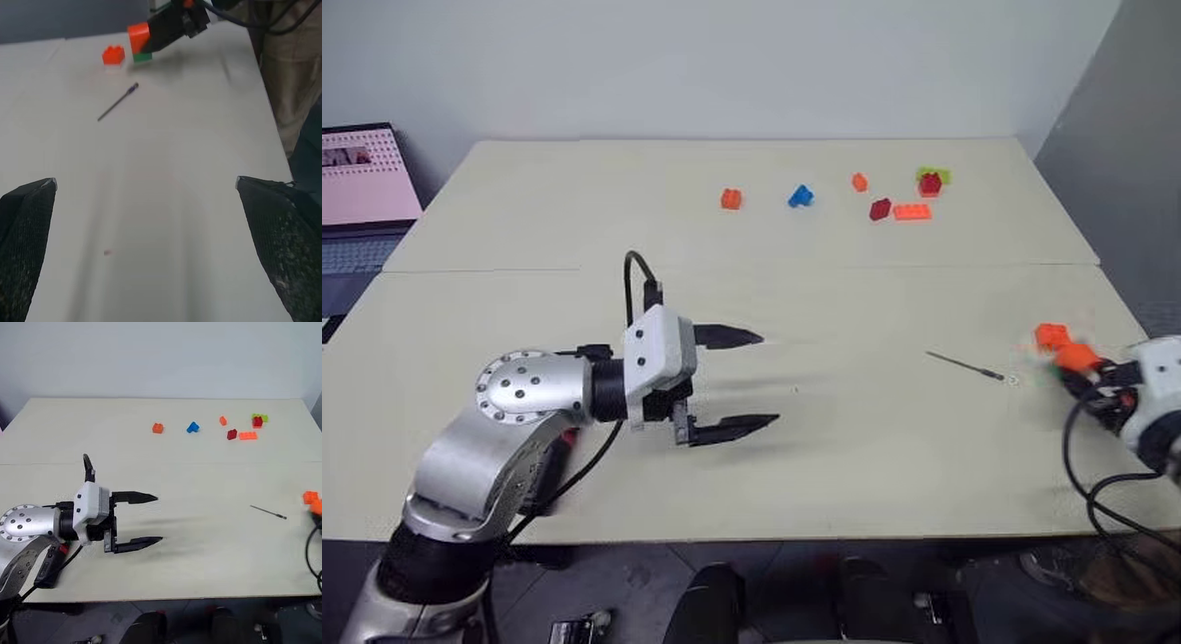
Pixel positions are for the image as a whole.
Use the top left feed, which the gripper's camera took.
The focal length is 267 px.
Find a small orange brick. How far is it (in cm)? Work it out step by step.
Position in the image: (113, 55)
Endpoints: (102, 55), (125, 55)
Size in pixels = 125 - 102 = 23 px
Actual size ≈ 4.3 cm
Depth = focal length × actual size / size in pixels = 267 × 4.3 / 23 = 49.9 cm
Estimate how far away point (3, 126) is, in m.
0.421
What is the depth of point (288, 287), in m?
0.072
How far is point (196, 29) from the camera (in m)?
0.376
